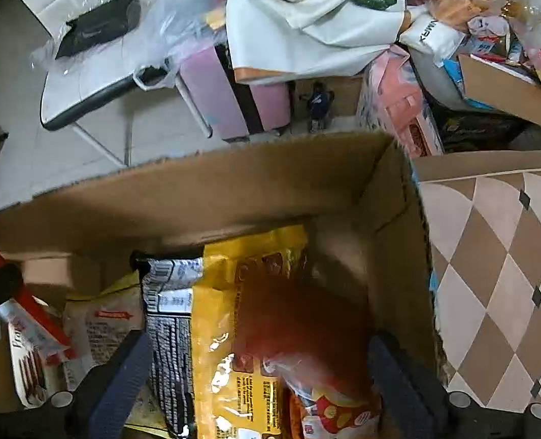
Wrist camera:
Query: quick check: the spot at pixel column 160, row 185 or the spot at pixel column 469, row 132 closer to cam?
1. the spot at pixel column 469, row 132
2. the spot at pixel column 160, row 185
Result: 2. the spot at pixel column 160, row 185
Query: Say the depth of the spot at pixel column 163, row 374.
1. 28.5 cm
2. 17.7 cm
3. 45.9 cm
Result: 2. 17.7 cm
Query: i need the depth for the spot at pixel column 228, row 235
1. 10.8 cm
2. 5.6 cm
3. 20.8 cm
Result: 3. 20.8 cm
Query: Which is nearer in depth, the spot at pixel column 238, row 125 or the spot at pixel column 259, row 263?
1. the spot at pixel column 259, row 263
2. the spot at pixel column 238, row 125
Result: 1. the spot at pixel column 259, row 263
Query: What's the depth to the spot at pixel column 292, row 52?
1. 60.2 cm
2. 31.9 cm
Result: 1. 60.2 cm
